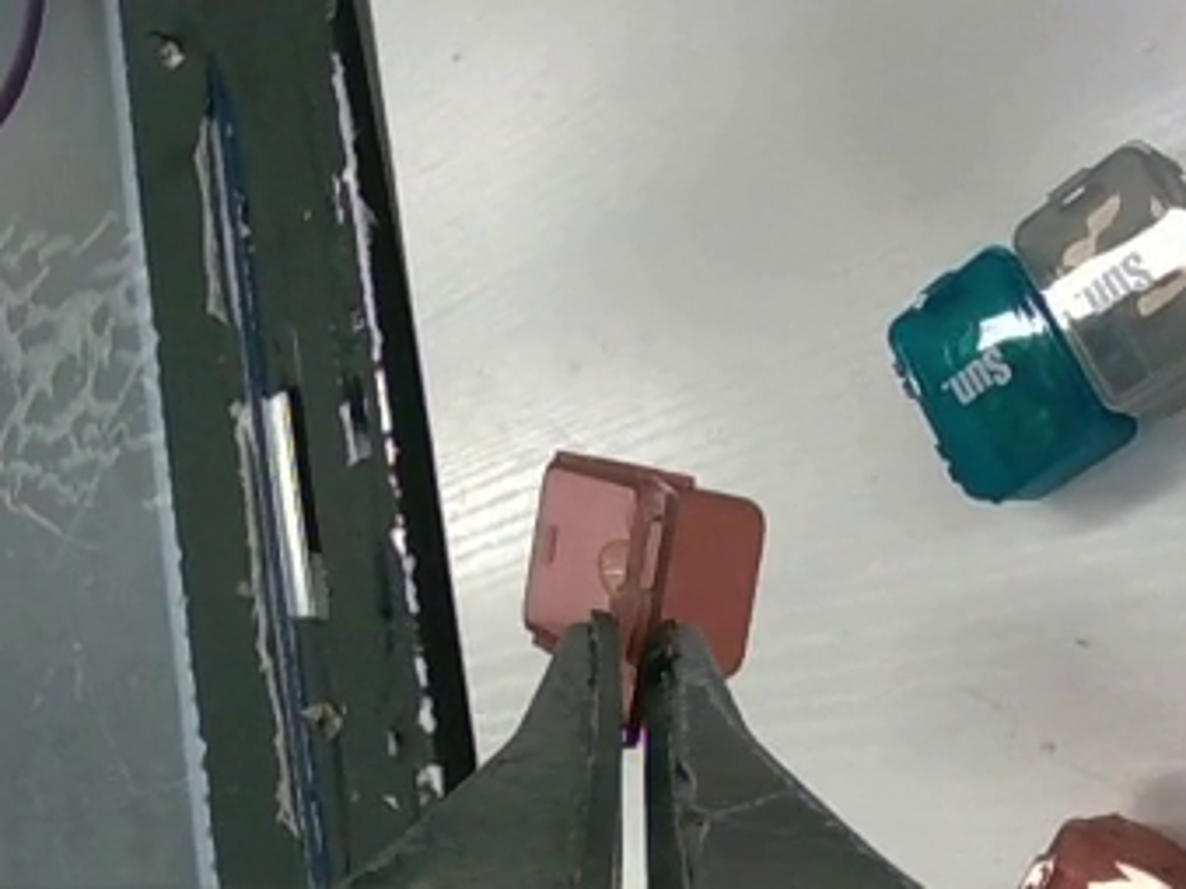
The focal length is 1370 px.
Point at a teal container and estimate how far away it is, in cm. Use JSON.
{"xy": [1019, 421], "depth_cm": 23.3}
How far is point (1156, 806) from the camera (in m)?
0.238
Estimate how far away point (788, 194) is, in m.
0.294
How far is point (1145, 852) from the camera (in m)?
0.224
